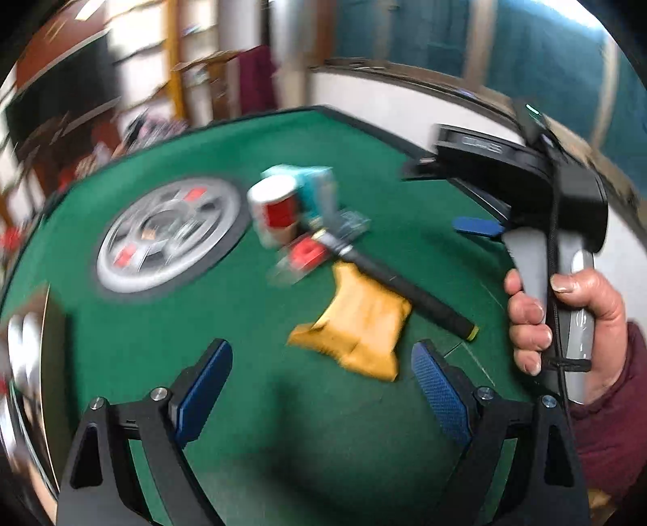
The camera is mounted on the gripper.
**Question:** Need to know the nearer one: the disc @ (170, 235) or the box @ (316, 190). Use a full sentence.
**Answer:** Between the disc @ (170, 235) and the box @ (316, 190), the lens is nearest to the box.

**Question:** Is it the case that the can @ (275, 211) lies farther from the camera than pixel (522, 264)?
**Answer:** Yes

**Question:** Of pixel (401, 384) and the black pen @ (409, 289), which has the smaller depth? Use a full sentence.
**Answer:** Between pixel (401, 384) and the black pen @ (409, 289), the one more in the foreground is pixel (401, 384).

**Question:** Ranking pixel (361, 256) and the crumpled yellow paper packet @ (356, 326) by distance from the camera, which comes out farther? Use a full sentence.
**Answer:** Between pixel (361, 256) and the crumpled yellow paper packet @ (356, 326), the greater distance from the camera belongs to pixel (361, 256).

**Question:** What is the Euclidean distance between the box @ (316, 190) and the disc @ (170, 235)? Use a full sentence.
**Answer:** As the crow flies, the box @ (316, 190) to the disc @ (170, 235) is 170mm.

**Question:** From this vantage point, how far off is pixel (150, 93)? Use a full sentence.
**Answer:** The camera's distance to pixel (150, 93) comes out to 1243mm.

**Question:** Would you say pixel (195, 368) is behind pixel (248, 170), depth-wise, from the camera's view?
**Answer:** No

